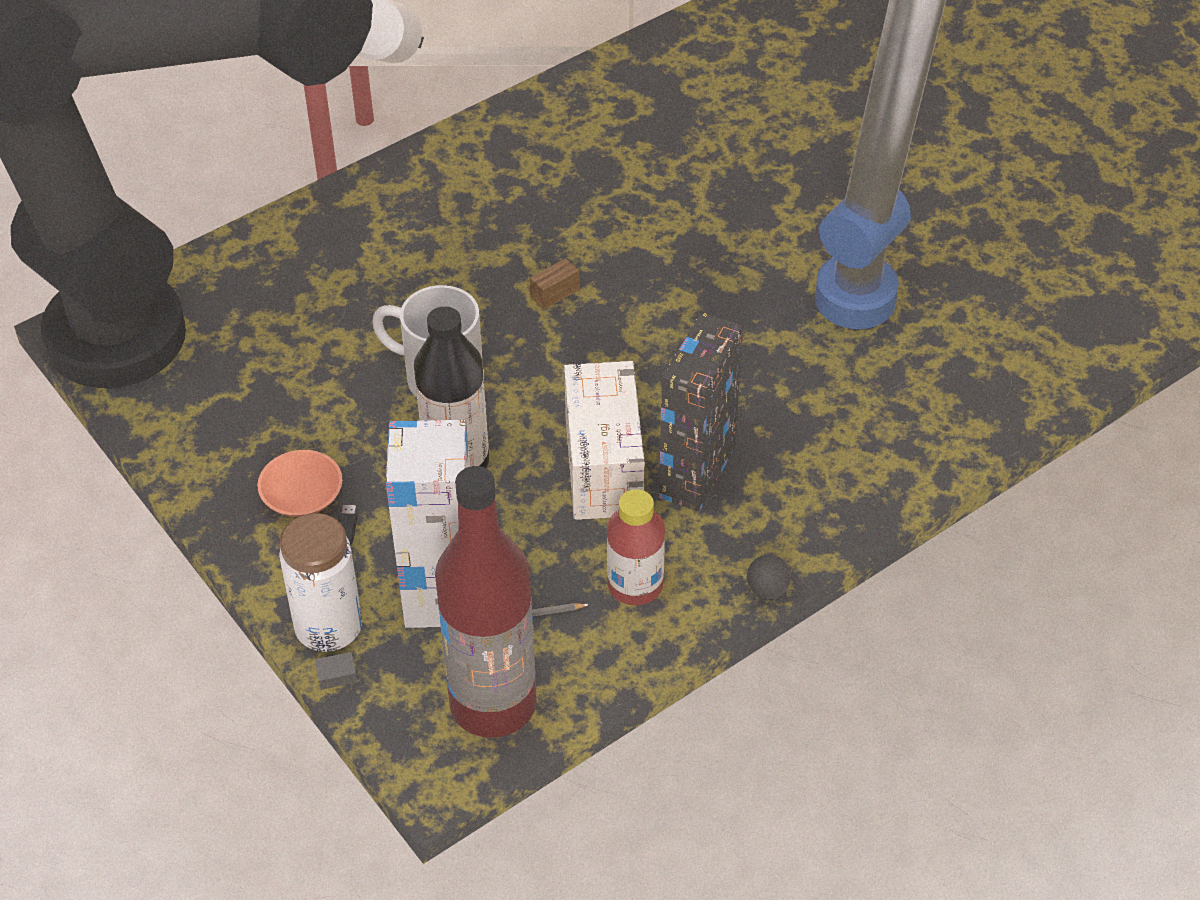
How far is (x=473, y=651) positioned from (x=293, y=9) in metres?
0.581

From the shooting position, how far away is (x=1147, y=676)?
2.565 meters

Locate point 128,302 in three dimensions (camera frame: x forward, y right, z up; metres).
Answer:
(2.001, -0.450, 0.141)

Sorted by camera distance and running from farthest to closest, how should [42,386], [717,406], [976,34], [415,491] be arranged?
[42,386], [976,34], [717,406], [415,491]

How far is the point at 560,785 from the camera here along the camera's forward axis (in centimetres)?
247.1

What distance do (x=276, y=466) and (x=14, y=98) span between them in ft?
1.384

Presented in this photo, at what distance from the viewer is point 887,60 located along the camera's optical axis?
185.8 cm

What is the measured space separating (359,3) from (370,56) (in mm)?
155

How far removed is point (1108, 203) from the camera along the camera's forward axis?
2.224m

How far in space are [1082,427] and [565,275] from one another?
1.746 ft

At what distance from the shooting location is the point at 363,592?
1.901 m

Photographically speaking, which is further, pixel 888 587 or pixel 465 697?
pixel 888 587

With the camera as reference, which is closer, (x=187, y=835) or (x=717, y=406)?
(x=717, y=406)

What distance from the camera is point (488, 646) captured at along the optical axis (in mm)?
1696

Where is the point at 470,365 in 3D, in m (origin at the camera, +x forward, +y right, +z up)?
(1.882, -0.116, 0.076)

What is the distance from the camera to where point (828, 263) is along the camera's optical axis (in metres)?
2.119

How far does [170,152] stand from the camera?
3193mm
